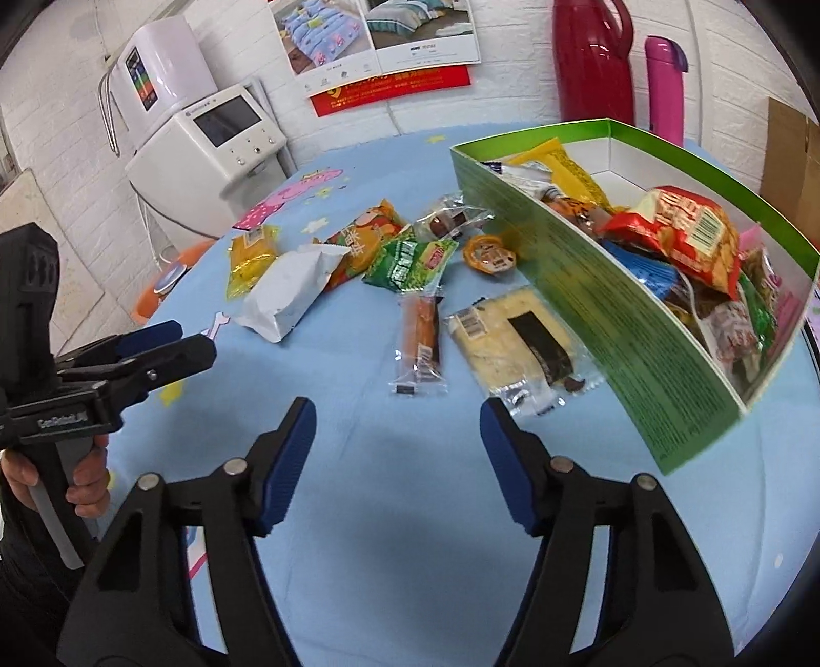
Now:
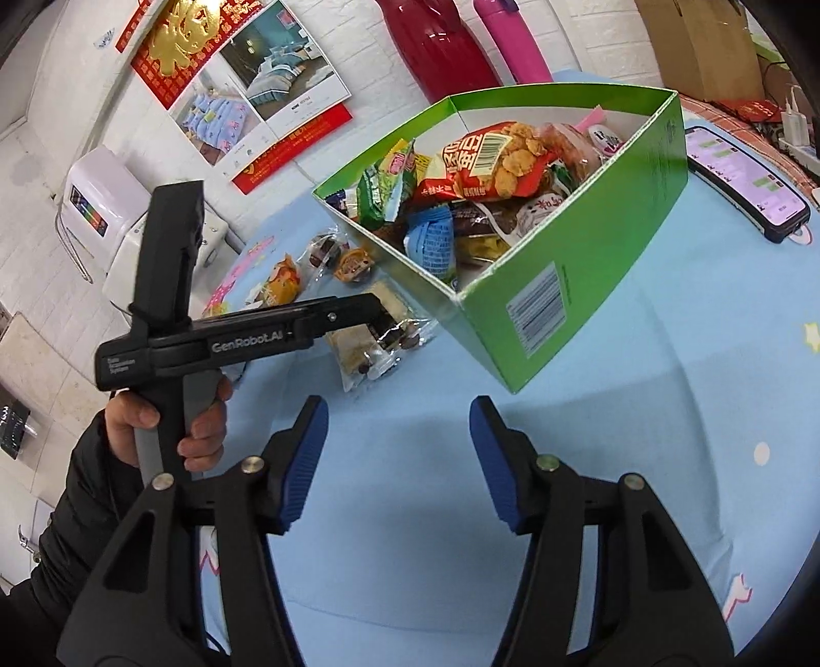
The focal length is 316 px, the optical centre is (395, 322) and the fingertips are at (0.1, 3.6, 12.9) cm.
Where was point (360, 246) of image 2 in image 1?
[497, 235]
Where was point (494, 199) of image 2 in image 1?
[702, 280]
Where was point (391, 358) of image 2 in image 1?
[552, 397]
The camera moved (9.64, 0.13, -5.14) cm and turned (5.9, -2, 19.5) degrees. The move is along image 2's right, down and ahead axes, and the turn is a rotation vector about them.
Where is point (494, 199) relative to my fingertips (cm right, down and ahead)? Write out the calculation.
Same point in image 1: (702, 280)
Lens distortion: too large to triangulate
Depth by eye: about 15.2 cm
Right of the camera: about 5.2 cm
Down from the camera: about -6.5 cm
Offset = (right, down, depth) - fingertips = (5.2, -6.5, 15.2) - (0.1, 3.6, 12.9) = (5.1, -10.1, 2.3) cm
Is that point where the fingertips would close? no
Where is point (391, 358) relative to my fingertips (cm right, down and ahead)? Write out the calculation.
Same point in image 1: (552, 397)
Lens distortion: too large to triangulate
Depth by eye: about 18.7 cm
Right of the camera = (x - centre x) * depth / focal length = (391 - 395) * 18.7 / 316 = -0.2 cm
Down from the camera = (y - centre y) * depth / focal length = (358 - 322) * 18.7 / 316 = 2.1 cm
Offset = (right, down, depth) - fingertips = (-0.2, 2.1, 18.7) - (0.1, 3.6, 12.9) = (-0.3, -1.5, 5.8) cm
Is that point where the fingertips would close? no
